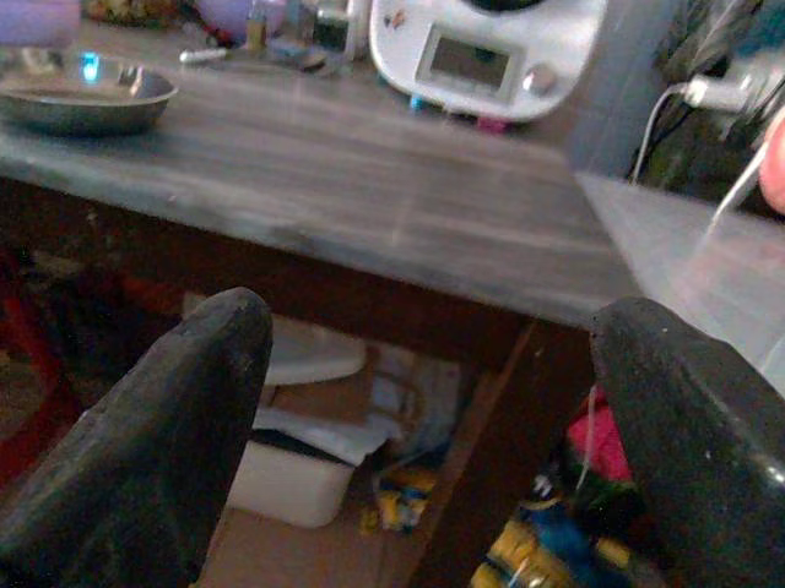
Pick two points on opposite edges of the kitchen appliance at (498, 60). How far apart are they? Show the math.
Actual span ≈ 25.6 cm
Opposite edges: (374, 60), (588, 60)
Span in the image = 588 − 374 = 214 px
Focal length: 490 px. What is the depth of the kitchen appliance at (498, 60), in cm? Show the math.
Distance from the camera = focal length × actual span ÷ span in the image = 490 × 25.6 ÷ 214 = 58.6 cm
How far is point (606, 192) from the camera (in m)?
0.50
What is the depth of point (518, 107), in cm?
59.0
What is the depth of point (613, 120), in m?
0.82
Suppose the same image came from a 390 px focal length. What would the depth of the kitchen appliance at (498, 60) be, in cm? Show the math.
Distance from the camera = focal length × actual span ÷ span in the image = 390 × 25.6 ÷ 214 = 46.7 cm
